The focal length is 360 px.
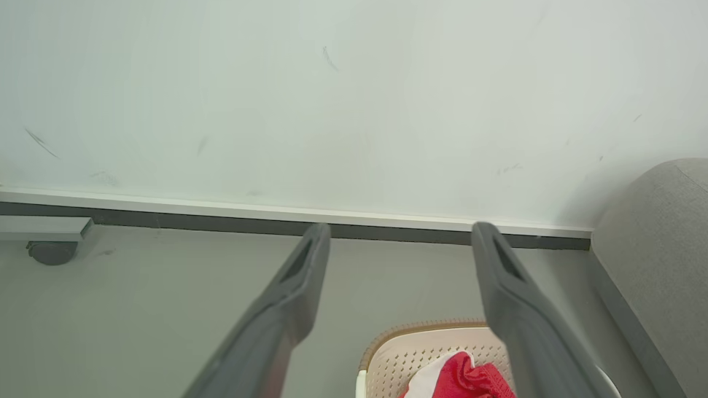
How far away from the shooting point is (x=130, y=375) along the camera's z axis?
505 millimetres

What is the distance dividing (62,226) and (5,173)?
16.2cm

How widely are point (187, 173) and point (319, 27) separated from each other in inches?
13.49

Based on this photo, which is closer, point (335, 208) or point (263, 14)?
point (263, 14)

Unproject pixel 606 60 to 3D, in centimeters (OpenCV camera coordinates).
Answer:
(41.5, -23.0, 53.7)

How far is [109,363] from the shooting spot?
514 mm

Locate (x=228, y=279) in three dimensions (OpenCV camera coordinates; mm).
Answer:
(-215, 139, 642)

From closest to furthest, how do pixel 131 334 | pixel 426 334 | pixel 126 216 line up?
pixel 426 334 < pixel 131 334 < pixel 126 216

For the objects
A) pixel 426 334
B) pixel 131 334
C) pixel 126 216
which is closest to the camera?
pixel 426 334

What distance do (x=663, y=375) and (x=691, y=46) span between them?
1.764 feet

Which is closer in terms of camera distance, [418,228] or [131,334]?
[131,334]

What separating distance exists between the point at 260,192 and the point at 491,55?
18.24 inches

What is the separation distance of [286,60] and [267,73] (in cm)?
3.7

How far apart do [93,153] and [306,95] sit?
36.9 cm

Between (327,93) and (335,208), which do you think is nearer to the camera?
(327,93)

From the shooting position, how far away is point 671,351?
0.455 metres

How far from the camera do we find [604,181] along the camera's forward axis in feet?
2.236

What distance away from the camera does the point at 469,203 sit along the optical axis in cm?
71.2

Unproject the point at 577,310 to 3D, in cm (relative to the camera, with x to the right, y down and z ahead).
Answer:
(43.3, 21.7, 64.3)

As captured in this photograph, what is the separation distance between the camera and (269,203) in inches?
27.52

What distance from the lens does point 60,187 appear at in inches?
26.14

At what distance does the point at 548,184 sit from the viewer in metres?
0.685

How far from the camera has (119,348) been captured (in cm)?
53.2
